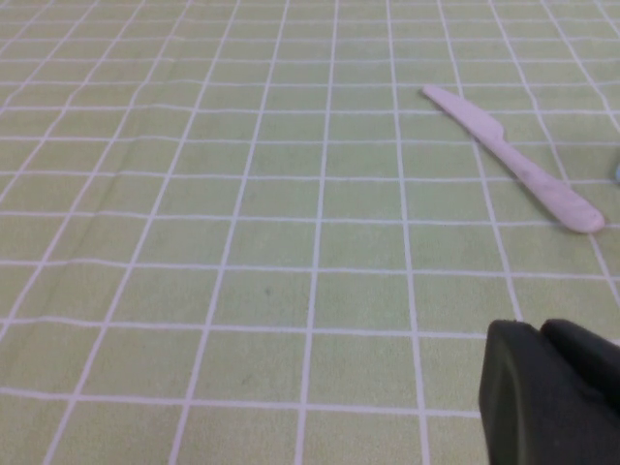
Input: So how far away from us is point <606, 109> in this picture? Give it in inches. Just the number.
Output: 14.3
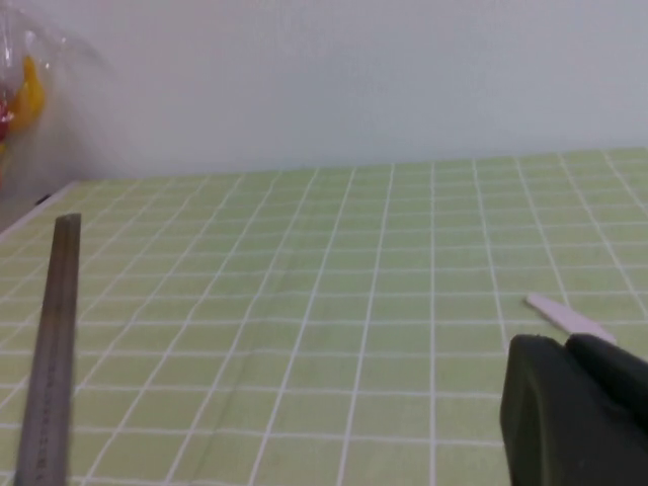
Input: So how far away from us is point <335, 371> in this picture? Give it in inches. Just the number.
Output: 14.8
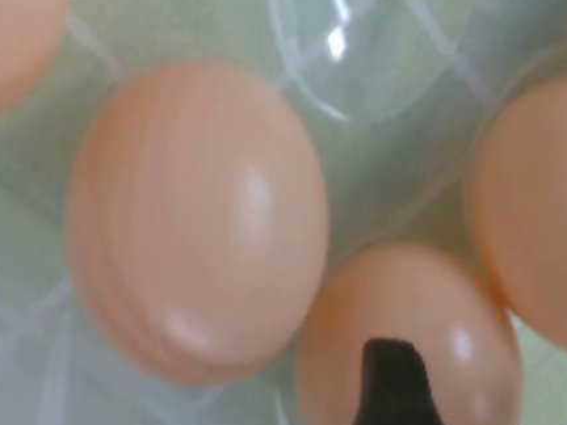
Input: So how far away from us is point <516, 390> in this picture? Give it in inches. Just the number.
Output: 5.3
